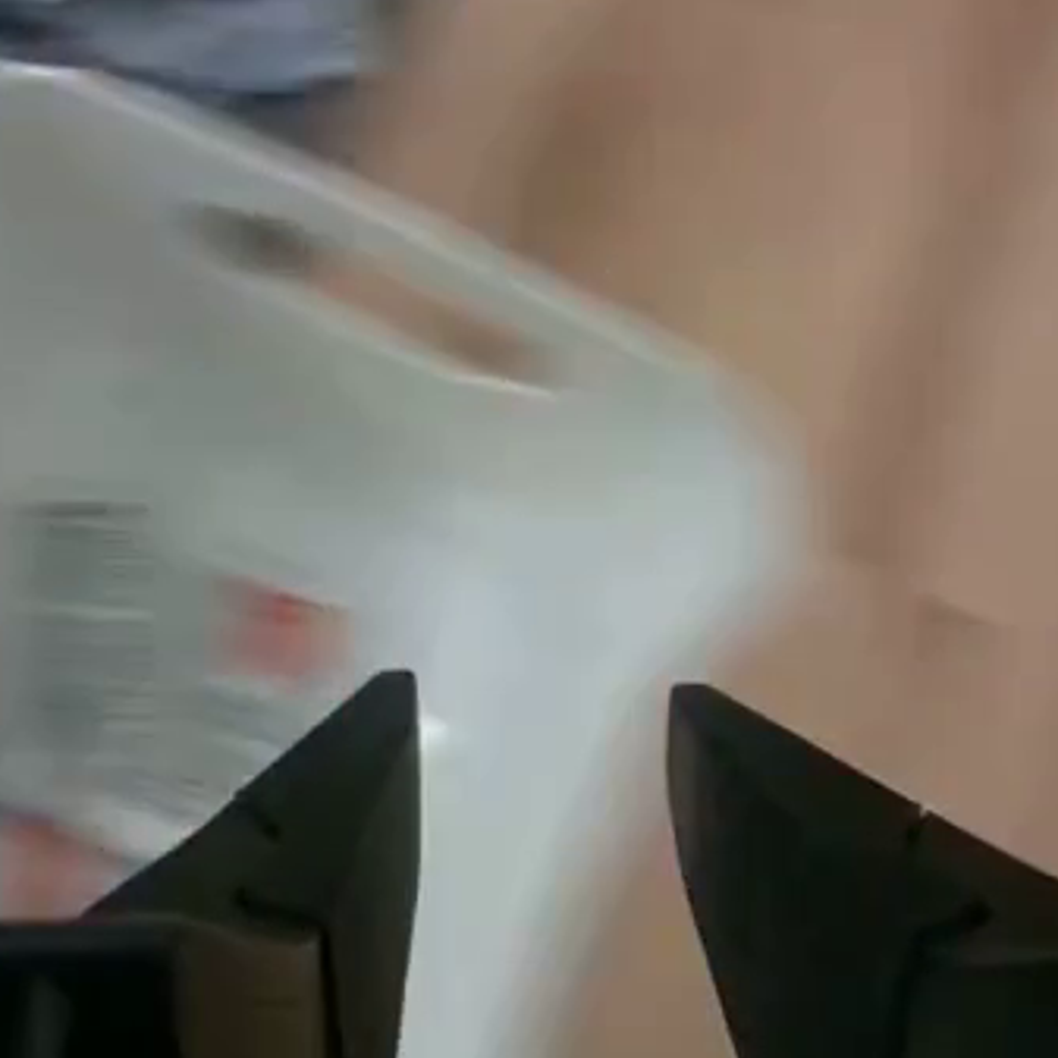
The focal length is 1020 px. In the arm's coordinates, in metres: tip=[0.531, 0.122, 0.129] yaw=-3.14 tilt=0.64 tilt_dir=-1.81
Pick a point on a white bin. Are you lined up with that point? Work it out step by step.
White bin: pixel (550, 532)
Where the gripper would land if it went straight down: (434, 774)
Gap right in the image ~ 0.023 m
Gap up in the image ~ 0.048 m
Image right, in the arm's axes = (cos(yaw), sin(yaw)) = (cos(-3.14), sin(-3.14)) = (-1.000, -0.002)
Image up, in the arm's axes = (-sin(yaw), cos(yaw)) = (0.002, -1.000)
Move = gap right * image right + gap up * image up = 0.023 * (-1.000, -0.002) + 0.048 * (0.002, -1.000) = (-0.023, -0.048) m
Target = tip + move = (0.531, 0.122) + (-0.023, -0.048) = (0.508, 0.074) m
Distance to move = sqrt((-0.023)**2 + (-0.048)**2) = 0.053 m
Lined up (within 0.02 m)? 0.053 >= 0.02, so no
